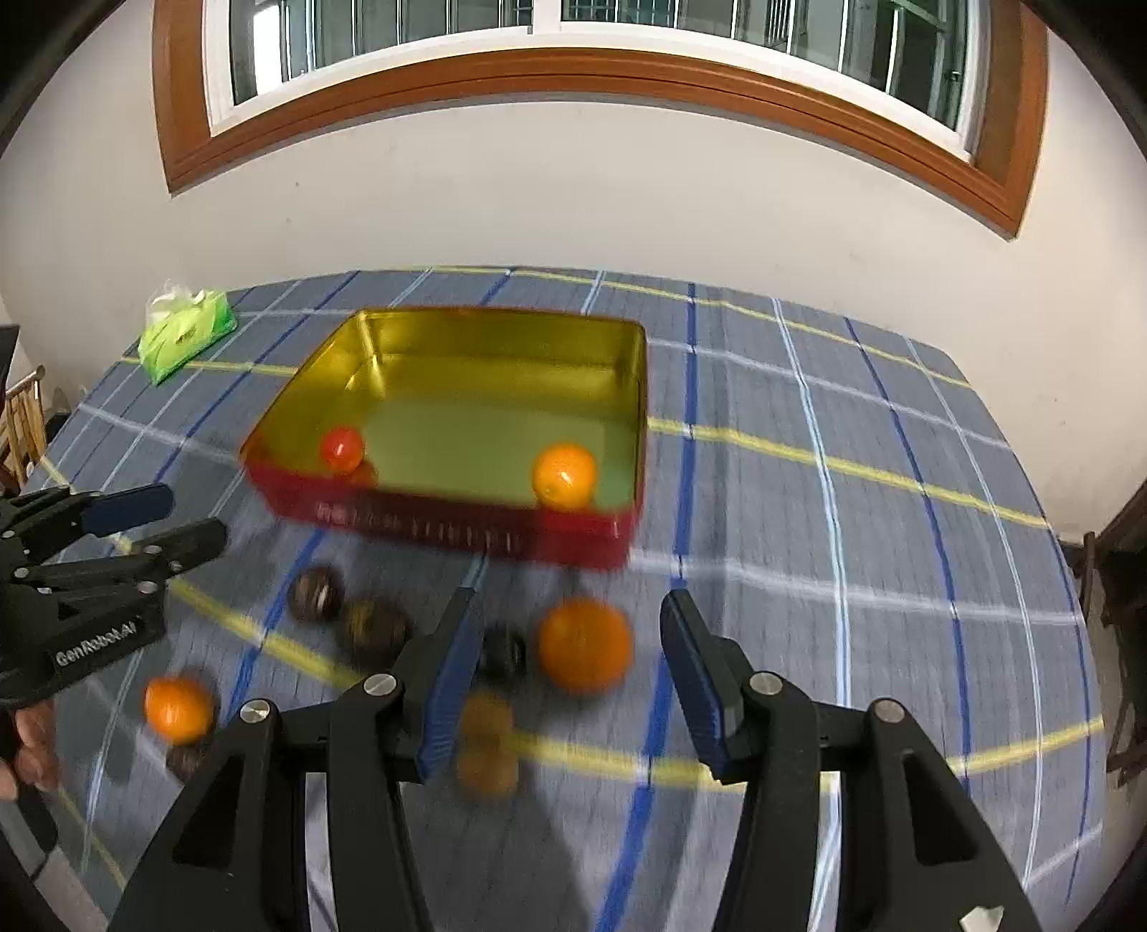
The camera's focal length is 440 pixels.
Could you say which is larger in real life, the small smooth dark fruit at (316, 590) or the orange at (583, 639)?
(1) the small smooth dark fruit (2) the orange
(2)
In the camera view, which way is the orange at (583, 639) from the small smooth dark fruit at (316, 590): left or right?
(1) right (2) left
(1)
